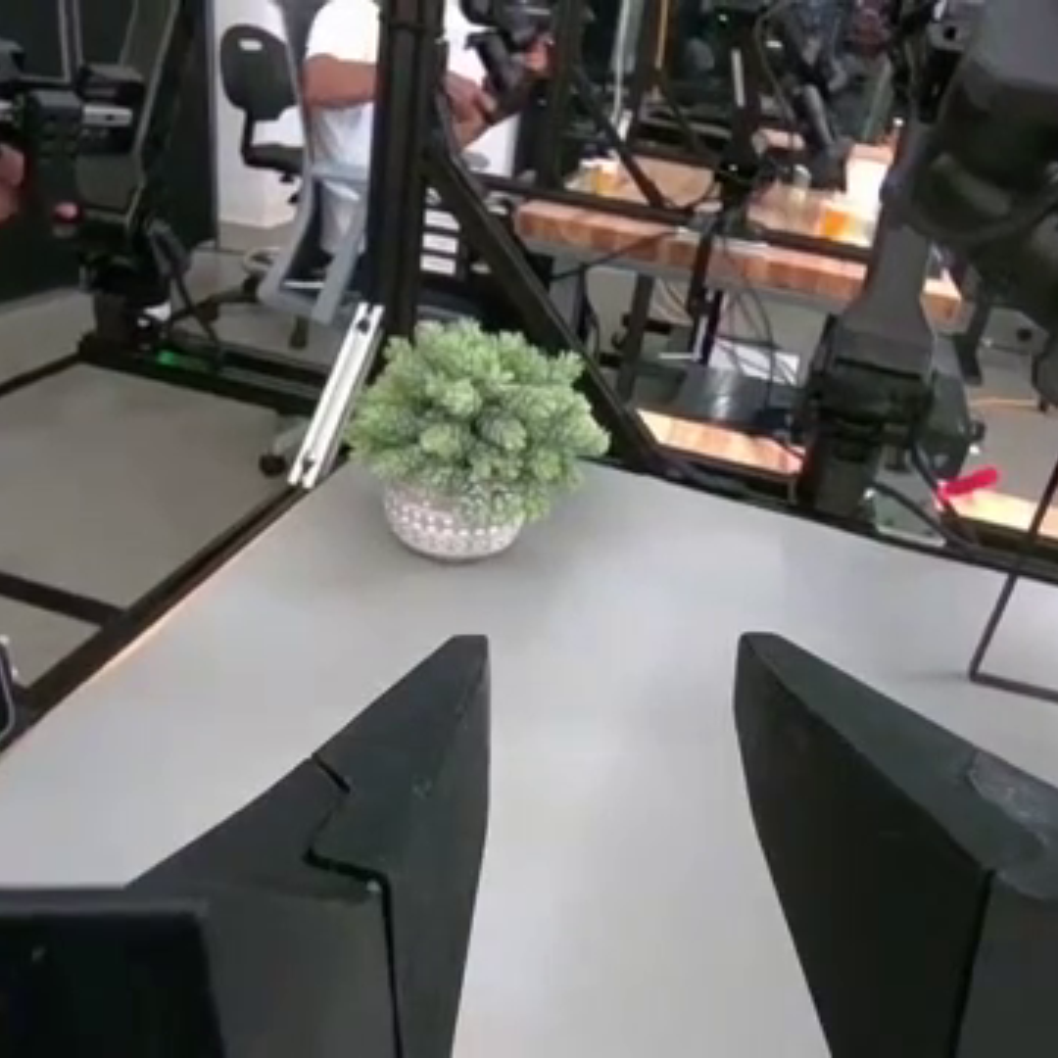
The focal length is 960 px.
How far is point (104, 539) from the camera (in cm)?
218.8
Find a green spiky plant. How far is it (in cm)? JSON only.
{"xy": [468, 427], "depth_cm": 56.0}
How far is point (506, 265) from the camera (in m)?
0.688
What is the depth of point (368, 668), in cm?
51.1
